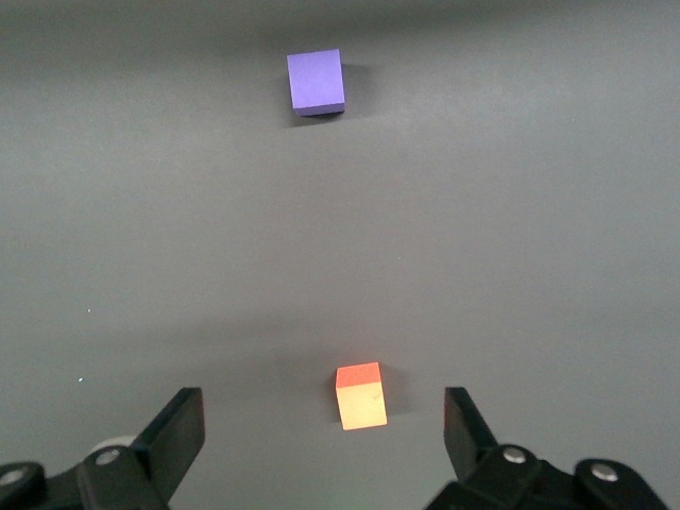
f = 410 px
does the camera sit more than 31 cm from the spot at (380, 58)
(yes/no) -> Yes.
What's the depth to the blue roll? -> Not in the image.
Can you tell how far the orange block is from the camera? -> About 53.9 cm.
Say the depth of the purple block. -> About 47.0 cm.
